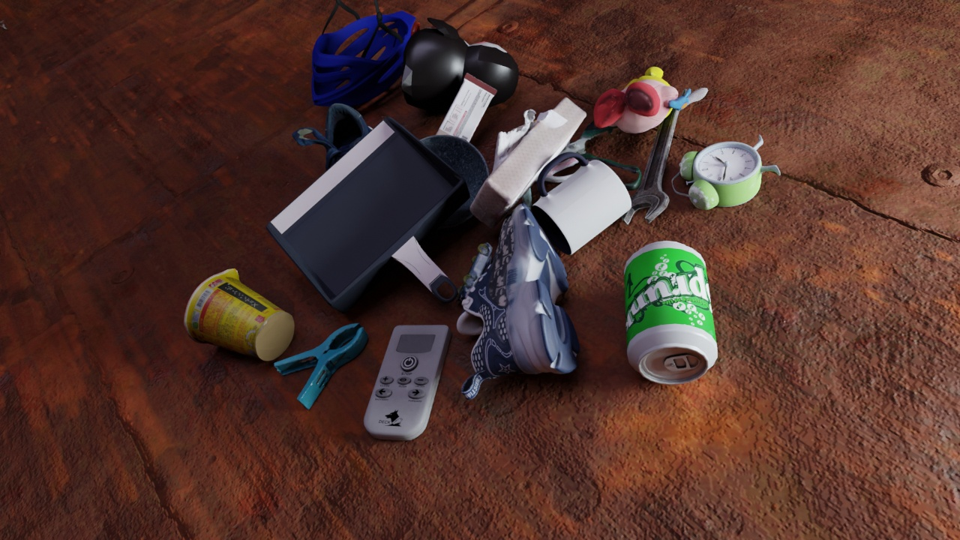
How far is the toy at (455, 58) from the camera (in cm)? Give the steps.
Opposite edges: (403, 71), (518, 71)
True size across the view ≈ 18.7 cm
Apparent size = 518 - 403 = 115 px
Focal length ≈ 690 px
Depth = focal length × true size / apparent size = 690 × 18.7 / 115 = 112.2 cm
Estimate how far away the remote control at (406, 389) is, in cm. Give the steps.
Opposite edges: (421, 325), (390, 440)
True size across the view ≈ 13.9 cm
Apparent size = √((421 - 390)² + (440 - 325)²) = 119 px
Depth = focal length × true size / apparent size = 690 × 13.9 / 119 = 80.6 cm
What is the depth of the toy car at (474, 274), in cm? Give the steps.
Opposite edges: (488, 243), (463, 299)
True size across the view ≈ 7.9 cm
Apparent size = √((488 - 463)² + (299 - 243)²) = 61 px
Depth = focal length × true size / apparent size = 690 × 7.9 / 61 = 89.4 cm
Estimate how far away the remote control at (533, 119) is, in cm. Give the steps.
Opposite edges: (505, 131), (564, 118)
True size across the view ≈ 9.1 cm
Apparent size = √((564 - 505)² + (131 - 118)²) = 60 px
Depth = focal length × true size / apparent size = 690 × 9.1 / 60 = 104.7 cm
